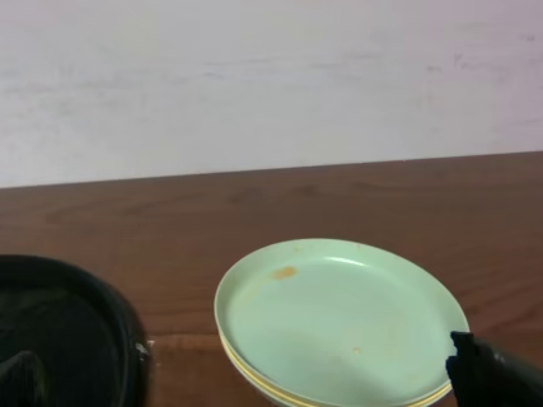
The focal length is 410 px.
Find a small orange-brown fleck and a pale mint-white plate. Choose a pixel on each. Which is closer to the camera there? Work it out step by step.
Small orange-brown fleck: at (284, 272), depth ≈ 38.0 cm
Pale mint-white plate: at (337, 317), depth ≈ 33.5 cm
Comparison: 33.5 < 38.0
Answer: pale mint-white plate
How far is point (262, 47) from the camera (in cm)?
53.8
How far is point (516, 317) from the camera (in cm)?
33.1
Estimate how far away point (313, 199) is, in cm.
53.6
